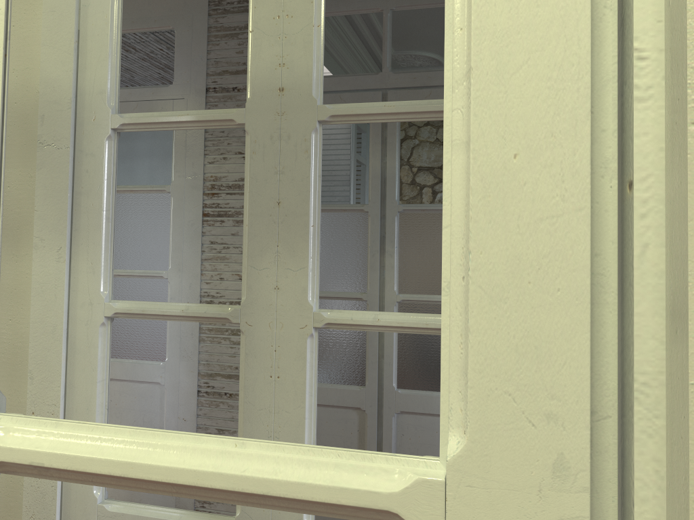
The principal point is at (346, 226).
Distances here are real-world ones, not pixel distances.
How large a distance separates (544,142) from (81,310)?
131cm

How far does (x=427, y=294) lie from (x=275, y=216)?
1.55 metres

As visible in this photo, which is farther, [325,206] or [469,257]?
[325,206]

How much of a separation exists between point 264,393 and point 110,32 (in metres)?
0.91

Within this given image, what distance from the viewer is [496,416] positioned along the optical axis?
33 cm

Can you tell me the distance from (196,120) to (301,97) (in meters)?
0.25

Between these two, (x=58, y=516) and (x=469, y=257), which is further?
(x=58, y=516)

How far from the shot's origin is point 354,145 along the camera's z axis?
283 cm

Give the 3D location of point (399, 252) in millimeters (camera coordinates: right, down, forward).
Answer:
(241, 121, 2755)

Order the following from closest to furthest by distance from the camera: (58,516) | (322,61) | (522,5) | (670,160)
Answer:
(670,160), (522,5), (322,61), (58,516)

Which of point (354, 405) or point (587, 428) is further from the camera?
point (354, 405)

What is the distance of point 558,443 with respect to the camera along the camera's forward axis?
327 mm

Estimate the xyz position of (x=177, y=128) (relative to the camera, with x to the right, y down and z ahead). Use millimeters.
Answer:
(-388, -225, 1373)

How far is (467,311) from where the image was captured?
343 mm

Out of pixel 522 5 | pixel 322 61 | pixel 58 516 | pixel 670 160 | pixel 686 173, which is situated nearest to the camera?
pixel 686 173

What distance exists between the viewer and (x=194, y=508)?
9.67 ft

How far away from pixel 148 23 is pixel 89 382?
2289 mm

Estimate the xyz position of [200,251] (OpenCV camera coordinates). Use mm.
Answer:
(-729, 125, 2994)

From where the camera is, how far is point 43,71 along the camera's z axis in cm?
144

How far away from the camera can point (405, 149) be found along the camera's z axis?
2.77 metres

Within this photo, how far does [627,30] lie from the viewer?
0.34 metres

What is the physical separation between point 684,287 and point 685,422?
0.21 feet

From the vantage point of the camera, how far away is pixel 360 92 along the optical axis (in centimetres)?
282
